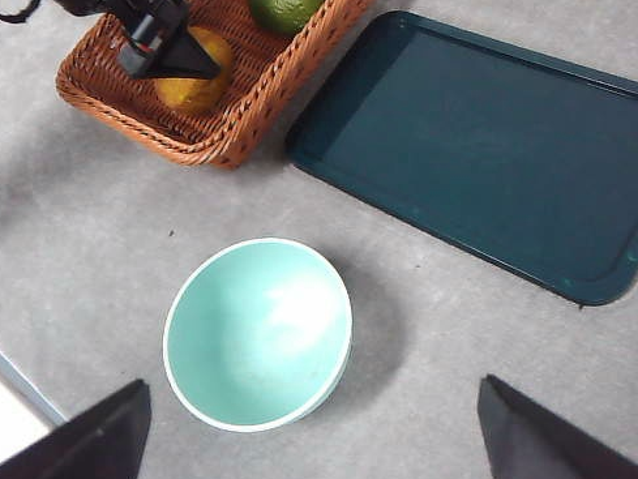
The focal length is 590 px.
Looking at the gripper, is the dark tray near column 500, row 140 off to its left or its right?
Right.
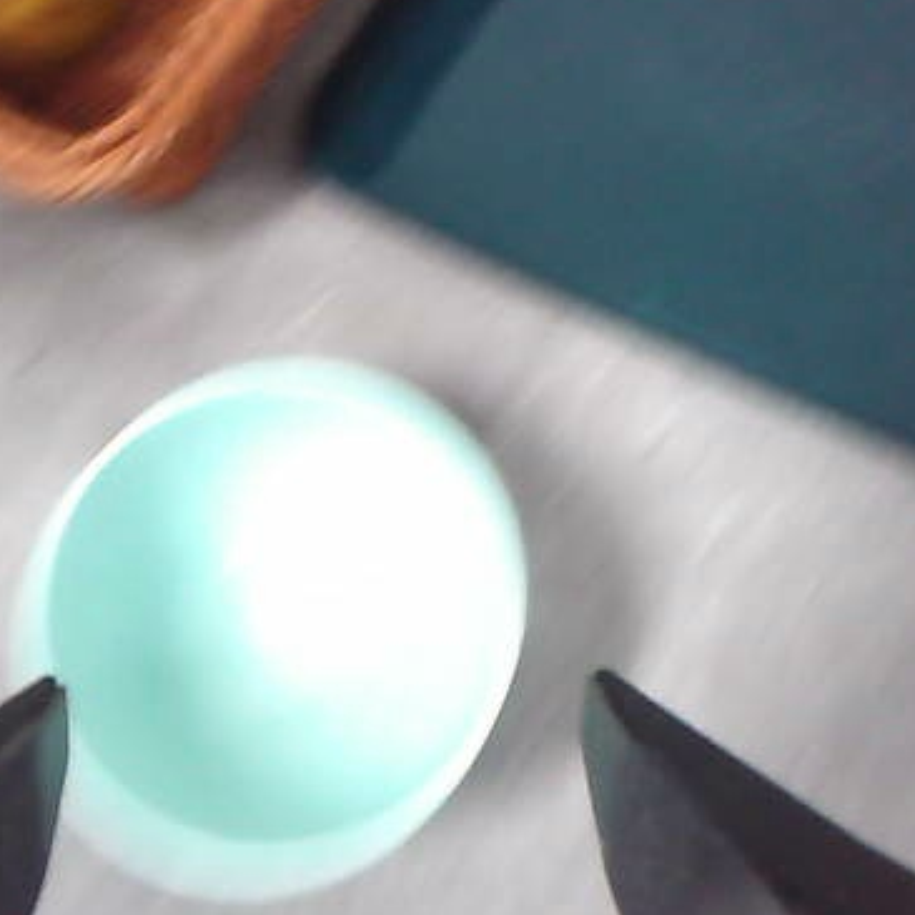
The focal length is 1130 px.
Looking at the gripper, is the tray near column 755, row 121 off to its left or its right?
Right.
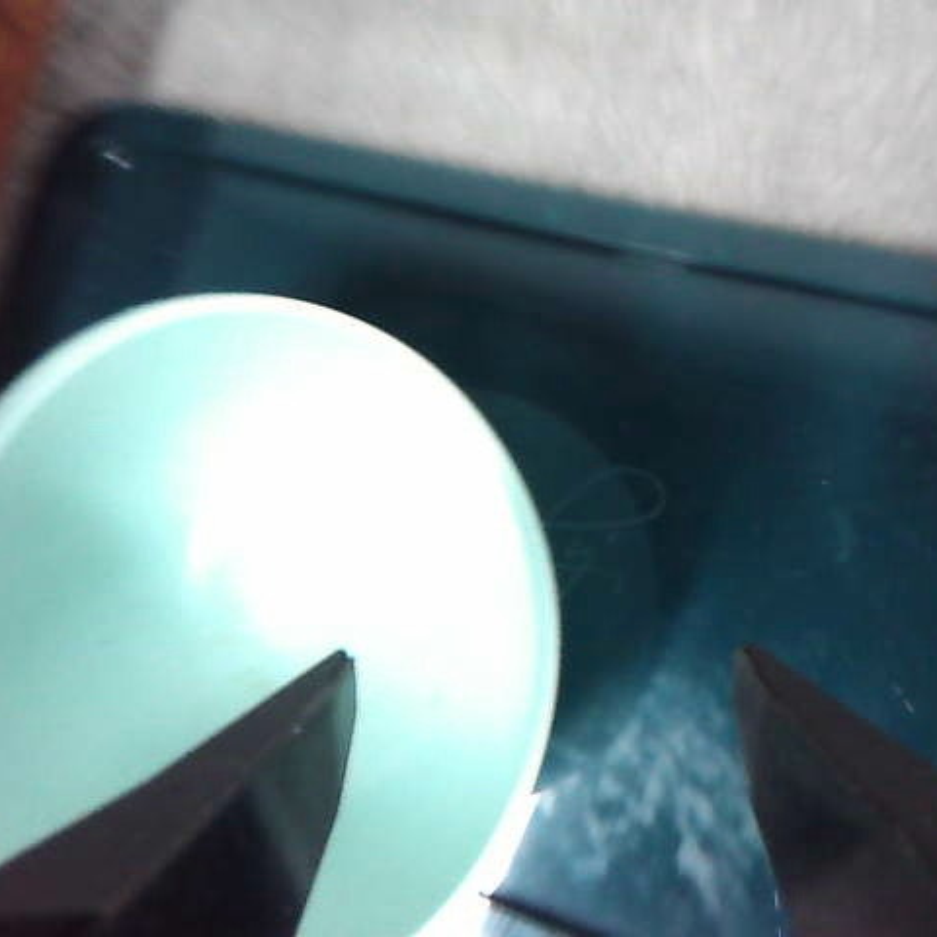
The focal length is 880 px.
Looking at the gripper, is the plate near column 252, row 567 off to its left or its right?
Left.
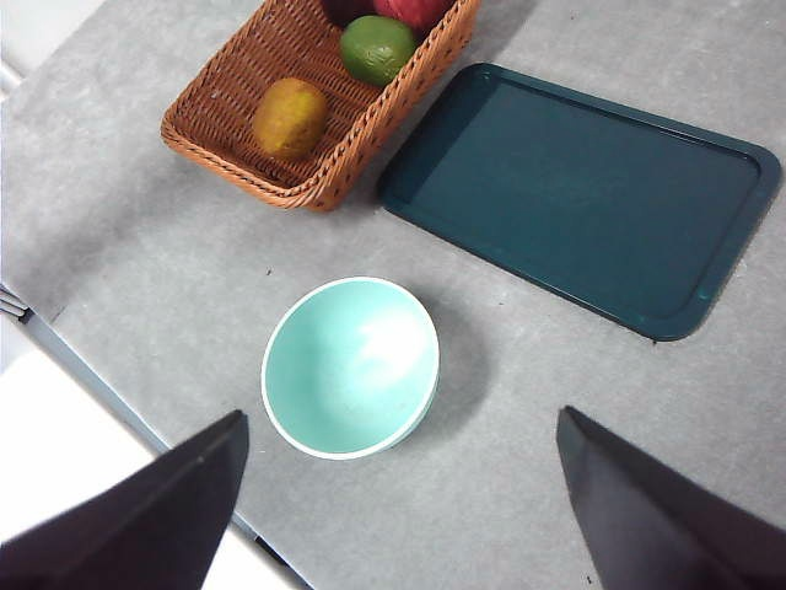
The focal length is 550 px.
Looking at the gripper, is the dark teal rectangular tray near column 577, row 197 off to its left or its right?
Right.
